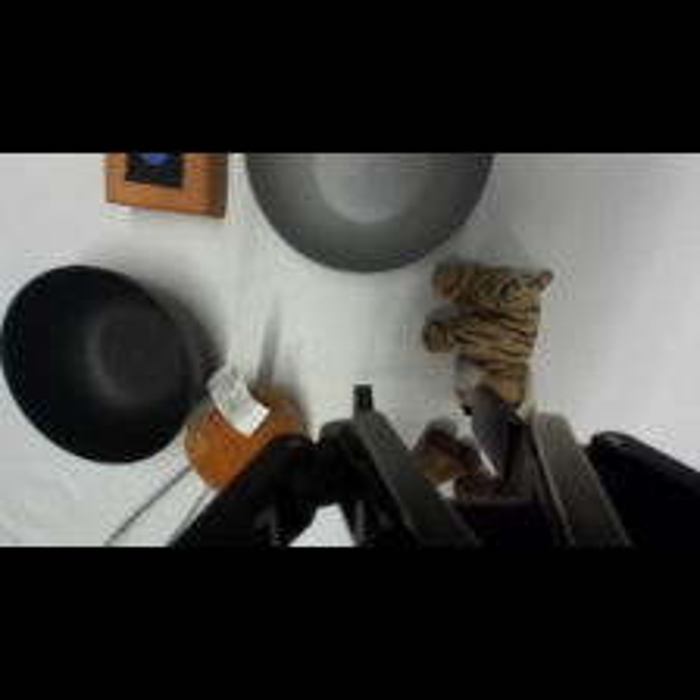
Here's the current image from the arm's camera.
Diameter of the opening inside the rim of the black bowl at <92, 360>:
6.5 inches
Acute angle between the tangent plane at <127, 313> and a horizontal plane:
4 degrees
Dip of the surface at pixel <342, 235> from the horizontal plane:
50 degrees
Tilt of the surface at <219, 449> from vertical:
82 degrees
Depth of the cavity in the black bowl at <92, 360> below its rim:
2.3 inches
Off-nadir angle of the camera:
14 degrees
